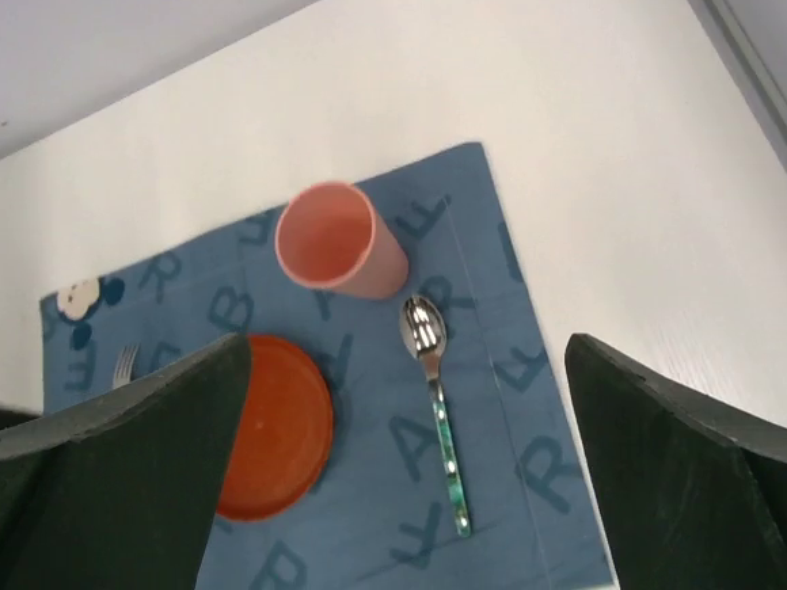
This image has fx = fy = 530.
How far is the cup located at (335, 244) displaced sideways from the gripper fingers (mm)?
left: 72 millimeters

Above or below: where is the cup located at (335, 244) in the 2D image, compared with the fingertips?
above

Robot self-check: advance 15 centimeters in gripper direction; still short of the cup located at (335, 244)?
yes

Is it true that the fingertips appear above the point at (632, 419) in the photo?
yes

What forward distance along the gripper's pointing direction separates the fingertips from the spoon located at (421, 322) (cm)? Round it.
~20 centimeters

